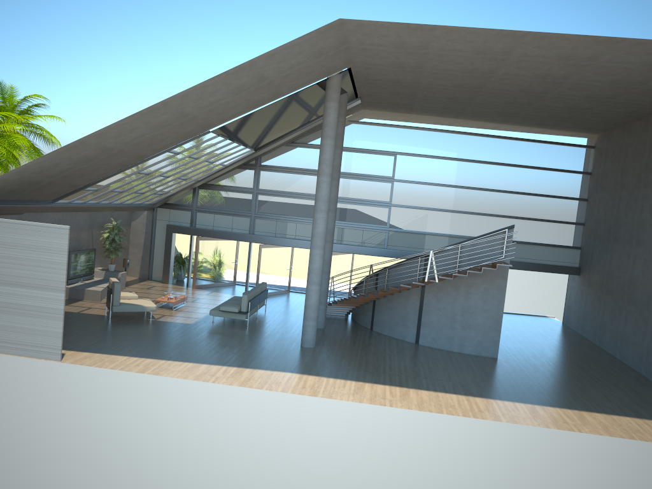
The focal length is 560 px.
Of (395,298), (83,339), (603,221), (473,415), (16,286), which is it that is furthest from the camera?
(603,221)

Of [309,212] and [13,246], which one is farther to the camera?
[309,212]

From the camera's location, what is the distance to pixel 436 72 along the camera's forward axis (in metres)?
13.6

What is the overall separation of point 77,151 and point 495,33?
8.60m

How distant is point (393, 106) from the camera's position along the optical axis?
18848 mm

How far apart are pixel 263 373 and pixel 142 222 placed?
12374mm

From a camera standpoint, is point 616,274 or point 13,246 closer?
point 13,246

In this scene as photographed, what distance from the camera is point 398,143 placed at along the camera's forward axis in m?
20.2

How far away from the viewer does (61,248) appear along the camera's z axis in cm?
1129

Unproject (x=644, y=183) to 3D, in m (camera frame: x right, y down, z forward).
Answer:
(9.16, -1.77, 16.26)

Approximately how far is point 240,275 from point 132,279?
16.9ft

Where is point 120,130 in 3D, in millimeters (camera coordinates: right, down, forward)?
(-4206, -2334, 11529)

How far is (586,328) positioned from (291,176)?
11631 millimetres

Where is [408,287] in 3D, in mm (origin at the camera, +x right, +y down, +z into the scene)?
(2149, 1120, 14716)

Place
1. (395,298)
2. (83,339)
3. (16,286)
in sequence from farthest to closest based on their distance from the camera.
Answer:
1. (395,298)
2. (83,339)
3. (16,286)

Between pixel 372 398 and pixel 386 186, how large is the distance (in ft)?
34.9

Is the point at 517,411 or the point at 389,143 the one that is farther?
the point at 389,143

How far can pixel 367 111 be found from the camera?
20.4 meters

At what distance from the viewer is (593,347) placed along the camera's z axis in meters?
17.9

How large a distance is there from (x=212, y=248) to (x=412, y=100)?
9416mm

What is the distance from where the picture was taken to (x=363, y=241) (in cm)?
2052

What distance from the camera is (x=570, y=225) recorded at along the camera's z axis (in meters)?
20.8

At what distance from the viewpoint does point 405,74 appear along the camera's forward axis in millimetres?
14213
